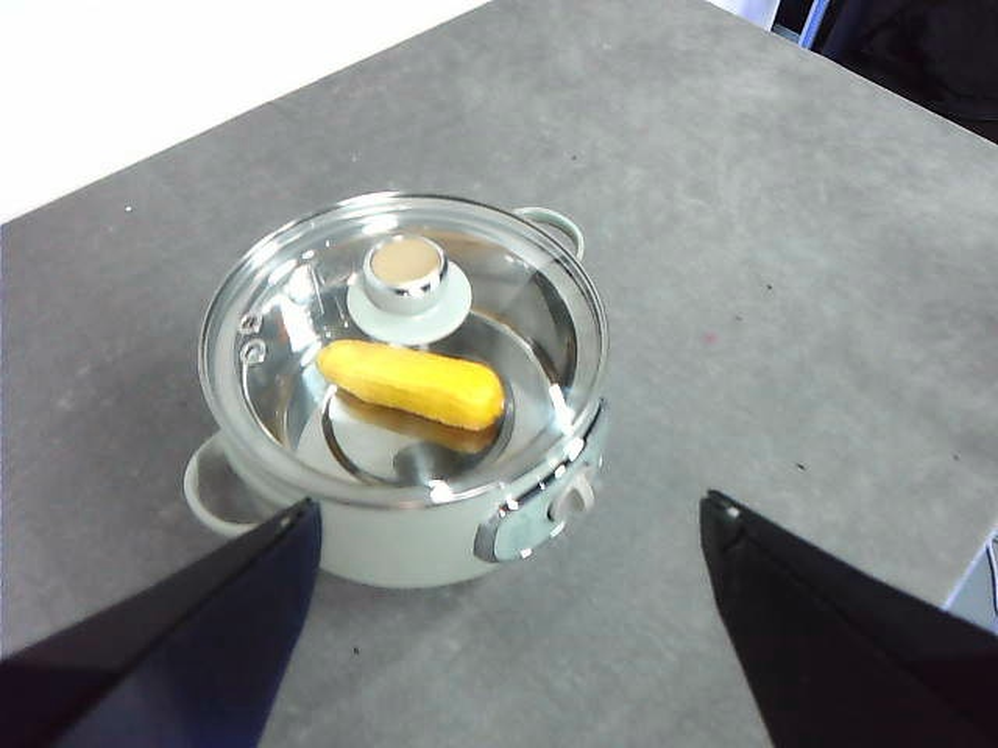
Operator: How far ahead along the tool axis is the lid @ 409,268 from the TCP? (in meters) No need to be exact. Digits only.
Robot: 0.26
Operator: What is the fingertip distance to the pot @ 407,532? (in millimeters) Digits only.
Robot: 259
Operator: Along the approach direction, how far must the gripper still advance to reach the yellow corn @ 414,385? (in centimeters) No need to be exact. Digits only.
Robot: 33
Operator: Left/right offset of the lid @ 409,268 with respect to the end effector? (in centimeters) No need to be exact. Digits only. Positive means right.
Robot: -5
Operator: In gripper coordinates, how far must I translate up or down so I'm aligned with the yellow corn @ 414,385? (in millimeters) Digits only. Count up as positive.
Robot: -101
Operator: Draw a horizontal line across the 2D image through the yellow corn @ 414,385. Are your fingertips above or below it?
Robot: below
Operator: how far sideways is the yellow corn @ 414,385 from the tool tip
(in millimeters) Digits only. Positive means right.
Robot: -65
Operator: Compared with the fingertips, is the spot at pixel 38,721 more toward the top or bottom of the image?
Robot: bottom
